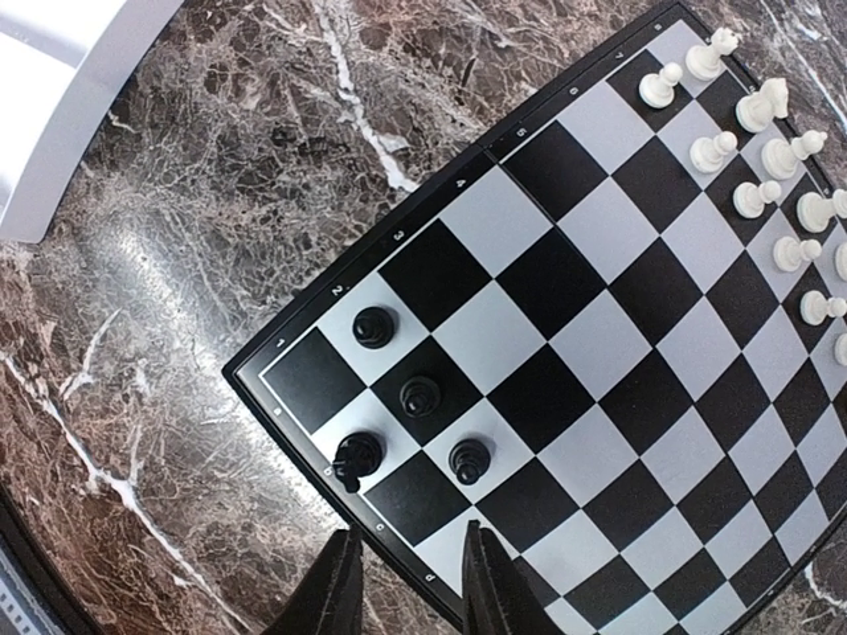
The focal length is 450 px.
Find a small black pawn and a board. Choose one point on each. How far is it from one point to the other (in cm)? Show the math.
Small black pawn: pixel (372, 324), depth ~ 16.5 cm
Board: pixel (606, 330), depth ~ 16.5 cm
Difference across the image ~ 9.0 cm
Depth difference = 16.5 - 16.5 = 0.0 cm
Distance = sqrt(difference across the image**2 + depth difference**2) = sqrt(9.0**2 + 0.0**2) = 9.0 cm
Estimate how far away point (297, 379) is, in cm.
17.6
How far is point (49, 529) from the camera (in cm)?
20.9
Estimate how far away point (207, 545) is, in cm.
19.8
